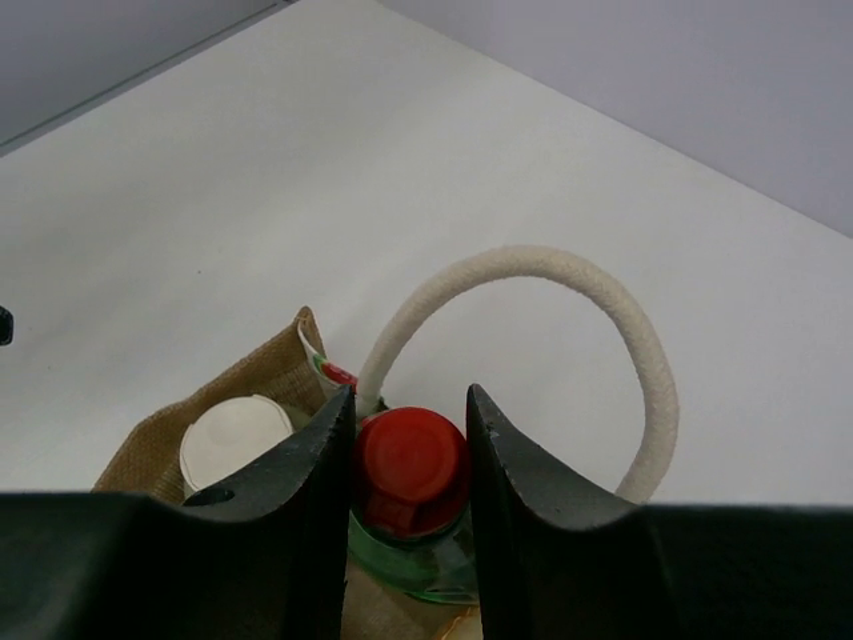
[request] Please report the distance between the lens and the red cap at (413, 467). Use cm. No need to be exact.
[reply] Close to 12cm.
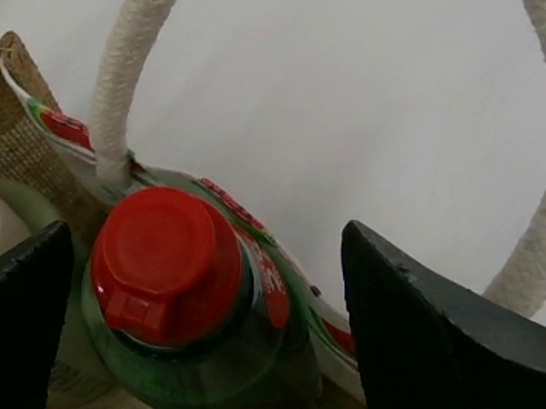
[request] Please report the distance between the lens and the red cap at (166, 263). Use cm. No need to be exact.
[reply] Close to 11cm.
